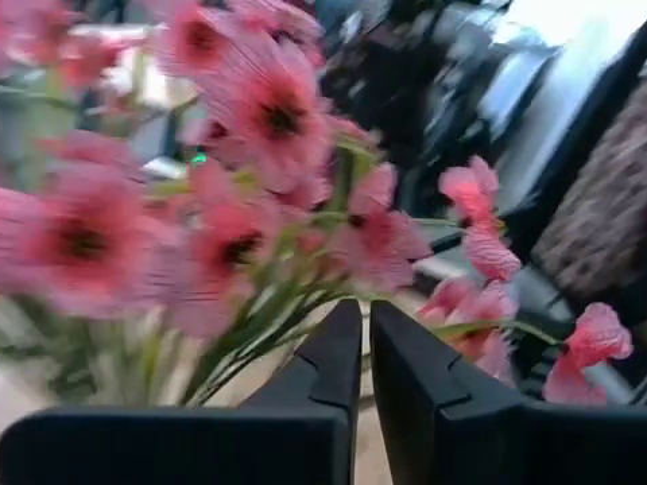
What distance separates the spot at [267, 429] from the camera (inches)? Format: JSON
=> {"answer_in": 1.3}
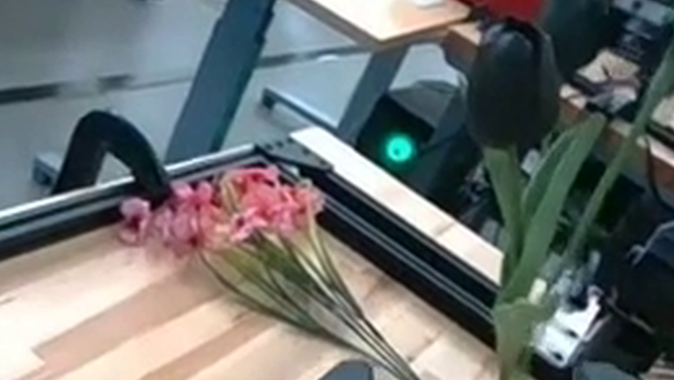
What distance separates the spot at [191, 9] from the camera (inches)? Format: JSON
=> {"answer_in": 158.5}
